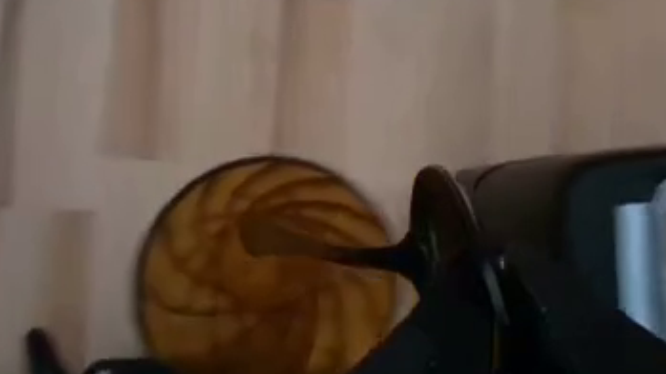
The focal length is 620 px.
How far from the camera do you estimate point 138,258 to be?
0.368 metres

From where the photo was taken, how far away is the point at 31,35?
36.5 centimetres

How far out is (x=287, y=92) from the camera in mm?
382

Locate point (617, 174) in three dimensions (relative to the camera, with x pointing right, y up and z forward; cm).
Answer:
(11.4, 0.5, 23.4)

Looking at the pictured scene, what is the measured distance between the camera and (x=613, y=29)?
0.414m

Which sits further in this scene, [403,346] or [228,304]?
[228,304]

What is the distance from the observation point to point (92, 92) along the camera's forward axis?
369mm

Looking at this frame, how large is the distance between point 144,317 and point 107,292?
0.077 ft

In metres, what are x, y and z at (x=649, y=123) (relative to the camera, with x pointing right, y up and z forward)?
(0.229, 0.046, 0.415)

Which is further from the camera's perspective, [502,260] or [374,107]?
[374,107]

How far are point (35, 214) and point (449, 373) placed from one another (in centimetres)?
34.5

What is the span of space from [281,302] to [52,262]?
0.401 ft

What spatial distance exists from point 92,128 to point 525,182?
0.786ft

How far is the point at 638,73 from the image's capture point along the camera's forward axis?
1.362 ft

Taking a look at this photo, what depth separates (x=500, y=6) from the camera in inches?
15.86

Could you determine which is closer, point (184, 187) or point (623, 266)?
point (623, 266)

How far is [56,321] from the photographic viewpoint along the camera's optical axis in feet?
1.189
